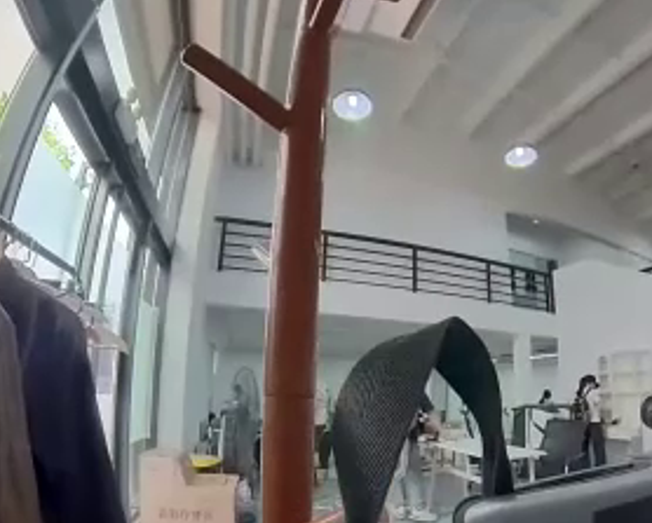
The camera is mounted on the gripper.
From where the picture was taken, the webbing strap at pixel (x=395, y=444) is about 9.1 centimetres away.
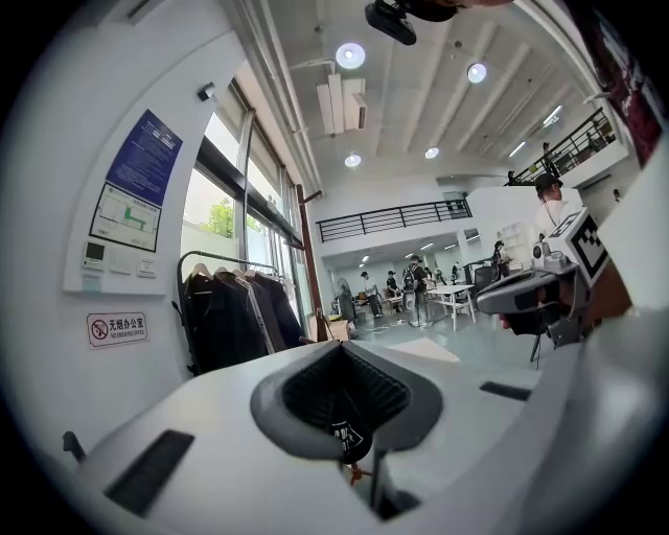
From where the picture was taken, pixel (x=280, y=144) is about 291.6 centimetres away.
